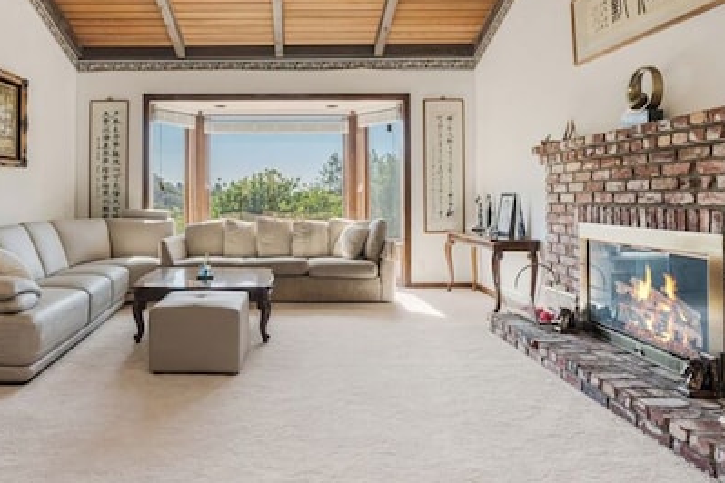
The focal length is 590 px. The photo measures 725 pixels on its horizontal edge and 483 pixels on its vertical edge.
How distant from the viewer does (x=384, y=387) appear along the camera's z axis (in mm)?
3465

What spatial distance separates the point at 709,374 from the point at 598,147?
1.56m

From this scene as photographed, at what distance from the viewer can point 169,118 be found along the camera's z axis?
290 inches

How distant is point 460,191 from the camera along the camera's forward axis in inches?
275

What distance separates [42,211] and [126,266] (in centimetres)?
115

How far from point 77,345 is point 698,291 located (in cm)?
385

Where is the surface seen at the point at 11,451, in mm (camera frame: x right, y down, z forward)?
(-1507, 902, 2416)

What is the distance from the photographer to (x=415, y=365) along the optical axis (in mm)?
3910

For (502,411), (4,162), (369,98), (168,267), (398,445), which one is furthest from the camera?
(369,98)

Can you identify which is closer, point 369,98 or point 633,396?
point 633,396

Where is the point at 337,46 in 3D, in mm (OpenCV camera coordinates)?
(-304, -2257, 6603)

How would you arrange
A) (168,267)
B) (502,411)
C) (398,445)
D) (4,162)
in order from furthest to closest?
1. (168,267)
2. (4,162)
3. (502,411)
4. (398,445)

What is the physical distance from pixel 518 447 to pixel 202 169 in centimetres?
631

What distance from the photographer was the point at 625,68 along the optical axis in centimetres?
405

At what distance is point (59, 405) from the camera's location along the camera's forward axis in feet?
9.68

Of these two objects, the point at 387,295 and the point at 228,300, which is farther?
the point at 387,295

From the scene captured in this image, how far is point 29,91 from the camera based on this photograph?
5227 mm

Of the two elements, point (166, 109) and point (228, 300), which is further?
point (166, 109)

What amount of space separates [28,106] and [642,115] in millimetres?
5105

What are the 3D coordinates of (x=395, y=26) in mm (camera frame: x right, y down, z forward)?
(342, -2351, 6303)

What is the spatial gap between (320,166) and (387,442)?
6.11 m

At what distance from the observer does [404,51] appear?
22.0ft

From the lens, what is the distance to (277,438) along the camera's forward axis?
2.70 metres
